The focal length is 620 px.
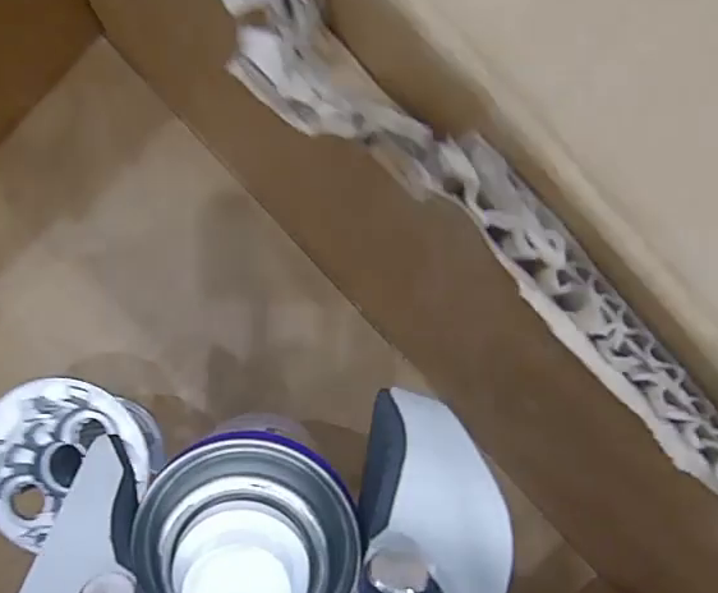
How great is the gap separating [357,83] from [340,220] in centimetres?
6.2

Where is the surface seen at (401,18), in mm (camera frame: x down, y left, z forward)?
(-41, -6, 101)

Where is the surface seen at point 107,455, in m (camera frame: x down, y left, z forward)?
(0.029, 0.046, 0.105)

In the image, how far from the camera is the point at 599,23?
100 mm

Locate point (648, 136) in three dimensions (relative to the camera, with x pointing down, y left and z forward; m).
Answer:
(-0.023, -0.041, 0.099)

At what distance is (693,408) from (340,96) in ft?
0.24

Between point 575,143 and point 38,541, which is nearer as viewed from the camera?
point 575,143

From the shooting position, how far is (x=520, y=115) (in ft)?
0.33

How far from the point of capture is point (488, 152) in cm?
10.0

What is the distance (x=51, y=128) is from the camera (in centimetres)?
24.6

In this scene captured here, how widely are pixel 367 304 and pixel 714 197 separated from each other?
0.14 meters

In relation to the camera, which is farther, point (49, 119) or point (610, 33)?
point (49, 119)

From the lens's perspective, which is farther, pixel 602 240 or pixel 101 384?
pixel 101 384

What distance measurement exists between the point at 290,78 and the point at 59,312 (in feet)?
0.58

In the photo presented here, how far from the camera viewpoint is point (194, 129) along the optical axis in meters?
0.24

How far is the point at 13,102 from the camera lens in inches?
9.21

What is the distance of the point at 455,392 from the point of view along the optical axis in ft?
0.70

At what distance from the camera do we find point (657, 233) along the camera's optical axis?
3.87 inches

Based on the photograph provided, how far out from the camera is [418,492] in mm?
92

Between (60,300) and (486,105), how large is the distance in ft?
0.66

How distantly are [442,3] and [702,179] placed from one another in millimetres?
46

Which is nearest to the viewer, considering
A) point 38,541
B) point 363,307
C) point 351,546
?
point 351,546

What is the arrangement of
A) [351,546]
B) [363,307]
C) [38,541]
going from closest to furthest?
[351,546] < [38,541] < [363,307]
